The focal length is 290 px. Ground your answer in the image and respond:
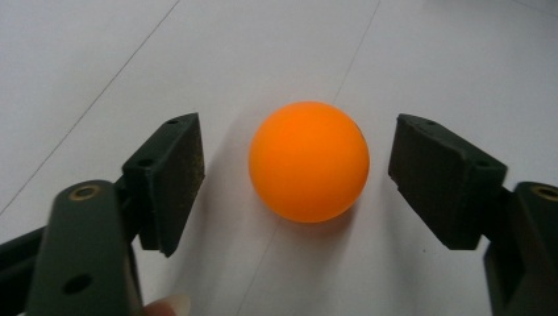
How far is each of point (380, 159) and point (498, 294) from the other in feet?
0.223

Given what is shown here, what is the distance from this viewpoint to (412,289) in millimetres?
107

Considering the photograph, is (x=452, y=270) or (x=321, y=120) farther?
(x=452, y=270)

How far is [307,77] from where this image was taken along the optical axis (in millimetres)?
135

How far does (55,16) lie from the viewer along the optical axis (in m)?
0.132

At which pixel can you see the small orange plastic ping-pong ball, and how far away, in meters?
(309, 161), 0.080 meters

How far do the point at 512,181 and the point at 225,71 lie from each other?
138 mm

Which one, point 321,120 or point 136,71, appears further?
point 136,71

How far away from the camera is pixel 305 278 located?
0.342 ft

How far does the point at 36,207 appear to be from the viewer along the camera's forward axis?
103mm

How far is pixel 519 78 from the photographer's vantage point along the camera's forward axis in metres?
0.147

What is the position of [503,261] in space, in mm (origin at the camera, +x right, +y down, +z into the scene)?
(51, 23, 64)

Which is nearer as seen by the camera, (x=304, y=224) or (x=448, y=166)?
(x=448, y=166)

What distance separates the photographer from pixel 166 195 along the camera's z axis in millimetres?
70

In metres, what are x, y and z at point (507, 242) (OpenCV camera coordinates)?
(0.052, 0.019, 0.064)

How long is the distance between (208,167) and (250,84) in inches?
1.70

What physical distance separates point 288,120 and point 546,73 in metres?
0.157

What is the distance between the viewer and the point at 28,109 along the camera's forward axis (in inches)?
4.55
